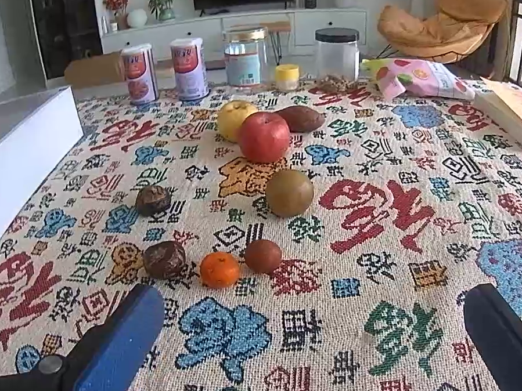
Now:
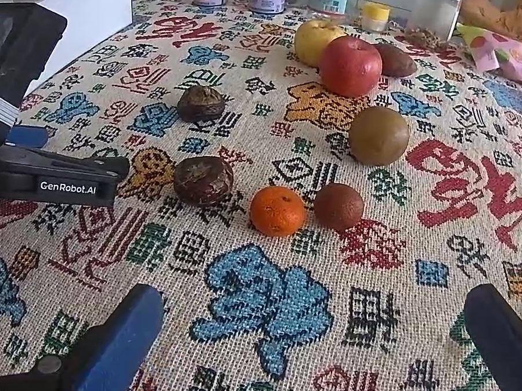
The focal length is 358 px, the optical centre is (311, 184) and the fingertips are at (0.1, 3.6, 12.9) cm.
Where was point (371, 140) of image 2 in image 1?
[281, 200]
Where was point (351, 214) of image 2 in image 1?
[271, 260]
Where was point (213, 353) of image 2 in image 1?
[193, 374]
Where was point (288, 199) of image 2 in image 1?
[223, 260]
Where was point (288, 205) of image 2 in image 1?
[224, 263]
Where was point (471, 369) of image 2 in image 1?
[385, 351]
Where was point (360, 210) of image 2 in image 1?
[278, 255]
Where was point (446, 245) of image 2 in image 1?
[356, 263]
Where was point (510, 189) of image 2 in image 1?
[415, 202]
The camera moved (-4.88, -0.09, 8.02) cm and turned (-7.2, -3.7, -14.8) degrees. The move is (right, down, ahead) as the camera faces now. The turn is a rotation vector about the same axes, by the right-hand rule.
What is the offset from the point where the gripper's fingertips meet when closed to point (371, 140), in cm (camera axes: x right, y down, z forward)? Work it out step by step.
Same point in image 1: (281, 200)
Lens distortion: small
Without the rotation = (281, 200) rotated by (7.2, 3.7, 14.8) degrees = (307, 150)
Disparity in x = 307 - 371 = -64 px
Pixels from centre = 307 - 311 = -4 px
Depth = (focal length * move right - pixels from centre * move ahead) / disparity = (358 * (-4.88) - (-4) * 8.02) / (-64) = (-1747.04 - (-32.08)) / (-64) = -1714.96 / (-64) = 26.8 cm
Right of the camera = (x - centre x) * depth / focal length = (371 - 311) * 26.8 / 358 = 4.5 cm
Down from the camera = (y - centre y) * depth / focal length = (140 - 184) * 26.8 / 358 = -3.3 cm
From the fingertips = (right, down, depth) - fingertips = (4.5, -3.3, 26.8) - (0.1, 3.6, 12.9) = (4.4, -6.9, 13.9) cm
Between the fingers? no
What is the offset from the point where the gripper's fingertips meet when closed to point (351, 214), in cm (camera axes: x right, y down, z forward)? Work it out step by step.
Same point in image 1: (271, 260)
Lens distortion: small
Without the rotation = (271, 260) rotated by (7.2, 3.7, 14.8) degrees = (283, 205)
Disparity in x = 283 - 351 = -68 px
Pixels from centre = 283 - 311 = -28 px
Depth = (focal length * move right - pixels from centre * move ahead) / disparity = (358 * (-4.88) - (-28) * 8.02) / (-68) = (-1747.04 - (-224.56)) / (-68) = -1522.48 / (-68) = 22.4 cm
Right of the camera = (x - centre x) * depth / focal length = (351 - 311) * 22.4 / 358 = 2.5 cm
Down from the camera = (y - centre y) * depth / focal length = (214 - 184) * 22.4 / 358 = 1.9 cm
From the fingertips = (right, down, depth) - fingertips = (2.5, 1.9, 22.4) - (0.1, 3.6, 12.9) = (2.4, -1.7, 9.5) cm
Between the fingers? no
